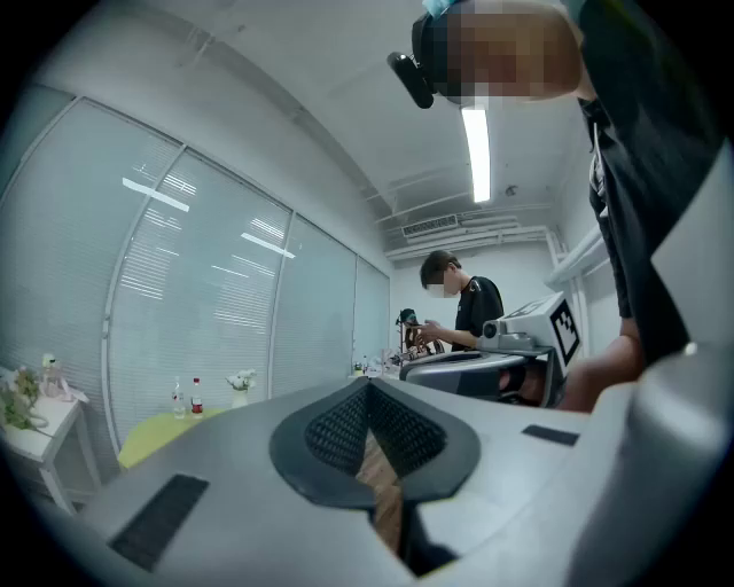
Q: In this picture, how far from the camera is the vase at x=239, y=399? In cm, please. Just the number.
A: 67
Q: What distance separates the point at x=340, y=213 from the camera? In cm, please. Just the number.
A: 223
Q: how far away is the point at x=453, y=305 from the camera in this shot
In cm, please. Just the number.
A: 297
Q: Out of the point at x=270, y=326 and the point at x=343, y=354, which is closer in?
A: point at x=270, y=326
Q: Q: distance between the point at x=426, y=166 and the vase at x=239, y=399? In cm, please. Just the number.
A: 317
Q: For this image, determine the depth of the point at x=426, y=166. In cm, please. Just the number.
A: 213
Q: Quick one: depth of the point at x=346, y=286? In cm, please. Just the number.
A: 222
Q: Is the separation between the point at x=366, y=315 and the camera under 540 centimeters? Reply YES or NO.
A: YES
